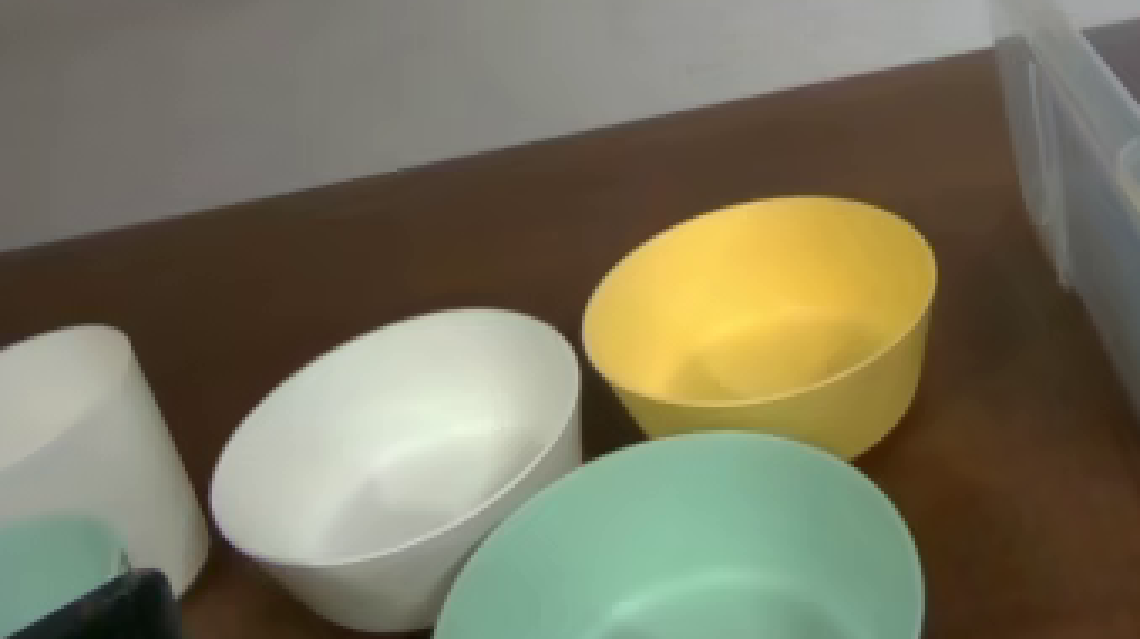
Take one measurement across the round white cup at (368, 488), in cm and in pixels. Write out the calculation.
Real span ≈ 11.5 cm
Endpoints: (284, 581), (525, 318)
Span in pixels = √((525 - 284)² + (581 - 318)²) = 357 px
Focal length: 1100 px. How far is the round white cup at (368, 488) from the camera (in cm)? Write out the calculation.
Distance = focal length · real span / span in pixels = 1100 · 11.5 / 357 = 35.4 cm
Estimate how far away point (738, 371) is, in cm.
40.7
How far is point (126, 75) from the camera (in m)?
0.62
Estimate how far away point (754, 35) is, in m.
0.61
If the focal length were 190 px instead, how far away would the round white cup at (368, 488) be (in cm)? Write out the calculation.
Distance = focal length · real span / span in pixels = 190 · 11.5 / 357 = 6.1 cm
